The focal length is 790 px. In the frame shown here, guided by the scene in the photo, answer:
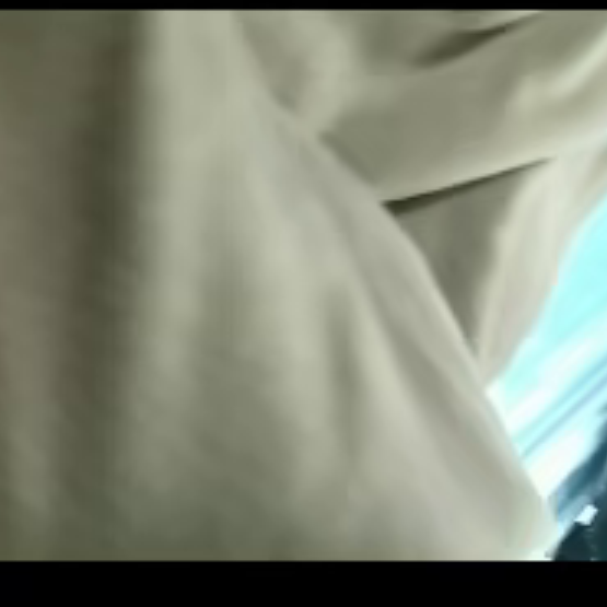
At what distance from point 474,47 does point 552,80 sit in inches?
1.66

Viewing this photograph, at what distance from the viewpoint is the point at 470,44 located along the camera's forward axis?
0.694 feet

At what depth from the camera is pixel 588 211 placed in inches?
12.83

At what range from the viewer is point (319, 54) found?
168mm

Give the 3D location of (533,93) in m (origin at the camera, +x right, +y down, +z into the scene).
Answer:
(0.069, -0.063, 0.238)

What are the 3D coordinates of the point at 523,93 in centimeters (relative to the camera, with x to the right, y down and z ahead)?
(6.5, -6.2, 23.5)

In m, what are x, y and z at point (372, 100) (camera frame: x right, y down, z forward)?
(0.017, -0.049, 0.192)

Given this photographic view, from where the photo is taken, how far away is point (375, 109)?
0.194 m

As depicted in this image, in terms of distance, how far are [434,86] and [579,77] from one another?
0.072 m

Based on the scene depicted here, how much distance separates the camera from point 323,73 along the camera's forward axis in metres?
0.173

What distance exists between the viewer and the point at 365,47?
0.588ft

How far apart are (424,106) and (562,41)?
0.061 metres

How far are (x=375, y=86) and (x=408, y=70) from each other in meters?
0.013

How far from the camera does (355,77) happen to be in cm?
18.2

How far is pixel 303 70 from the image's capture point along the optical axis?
0.167 m

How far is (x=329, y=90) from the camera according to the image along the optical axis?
17.7 centimetres
